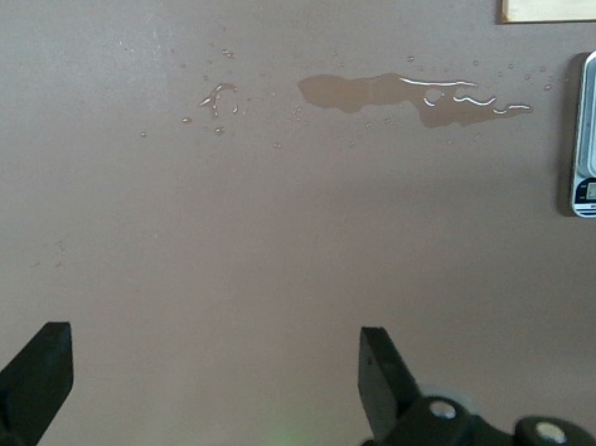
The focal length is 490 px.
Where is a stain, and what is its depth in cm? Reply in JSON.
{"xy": [442, 103], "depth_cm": 59.9}
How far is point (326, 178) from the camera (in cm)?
62.1
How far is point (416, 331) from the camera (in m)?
0.66
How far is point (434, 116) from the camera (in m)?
0.60
